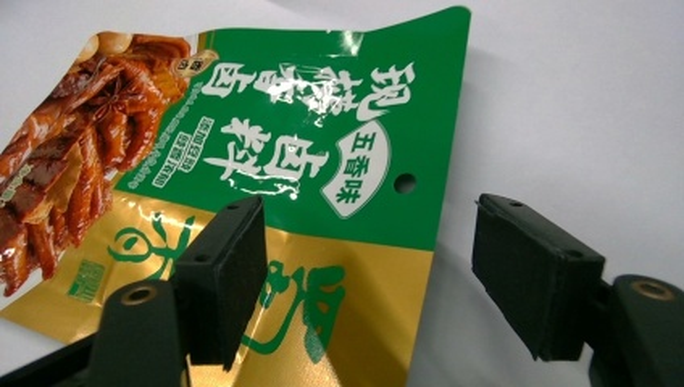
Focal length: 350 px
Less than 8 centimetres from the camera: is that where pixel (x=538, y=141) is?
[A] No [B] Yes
[A] No
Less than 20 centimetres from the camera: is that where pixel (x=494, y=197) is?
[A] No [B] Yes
[B] Yes
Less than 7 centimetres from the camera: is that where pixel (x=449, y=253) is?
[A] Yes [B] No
[B] No
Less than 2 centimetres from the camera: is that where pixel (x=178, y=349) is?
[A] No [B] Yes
[A] No
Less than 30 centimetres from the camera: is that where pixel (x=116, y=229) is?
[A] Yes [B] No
[A] Yes
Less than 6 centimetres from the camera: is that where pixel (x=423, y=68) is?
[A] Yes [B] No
[B] No
